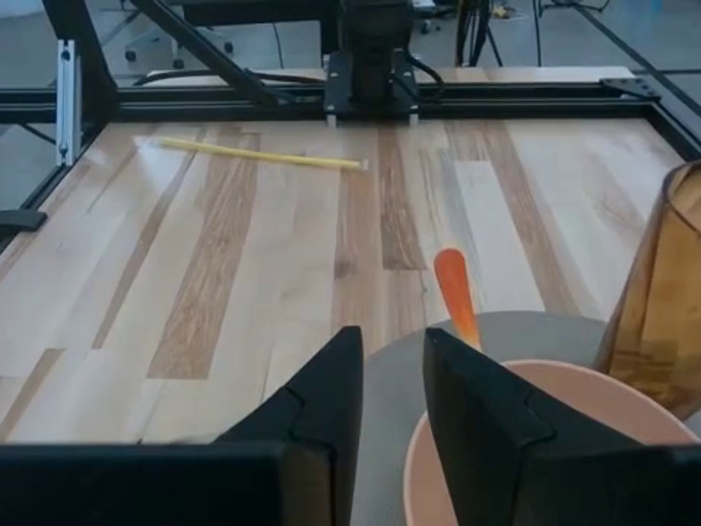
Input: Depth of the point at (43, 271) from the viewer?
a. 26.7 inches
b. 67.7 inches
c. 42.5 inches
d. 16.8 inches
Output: d. 16.8 inches
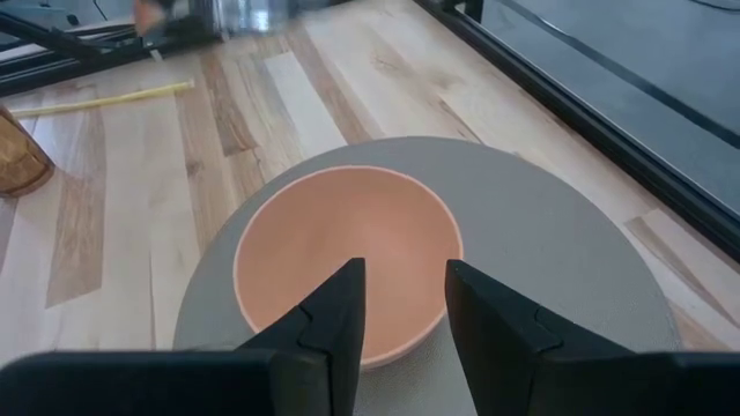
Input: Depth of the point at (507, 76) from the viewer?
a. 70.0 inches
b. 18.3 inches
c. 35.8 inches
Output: b. 18.3 inches
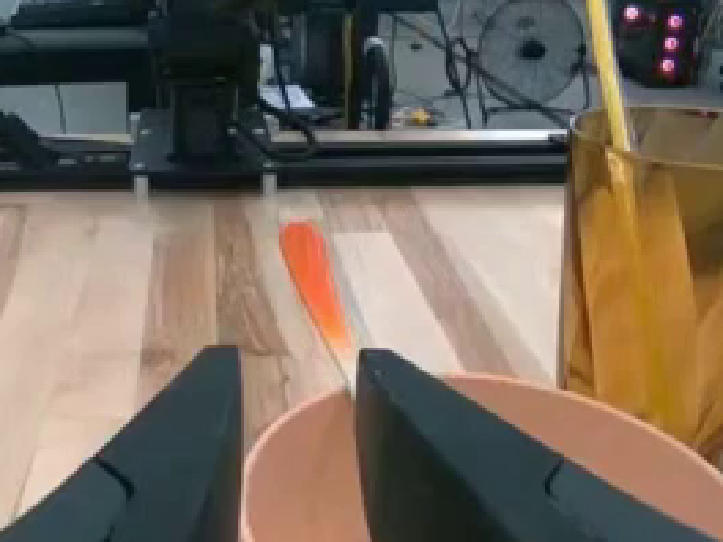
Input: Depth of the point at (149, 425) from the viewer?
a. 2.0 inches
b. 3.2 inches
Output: b. 3.2 inches
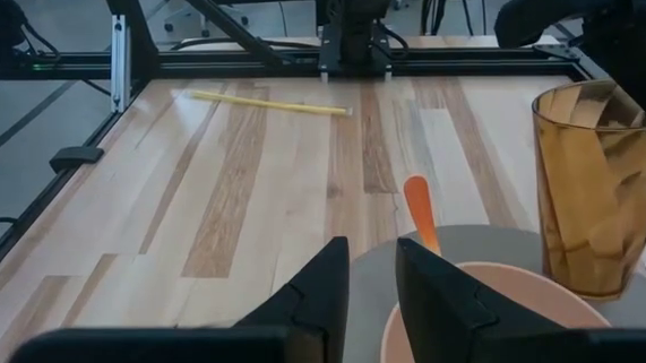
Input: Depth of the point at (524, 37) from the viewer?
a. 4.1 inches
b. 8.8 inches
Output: b. 8.8 inches
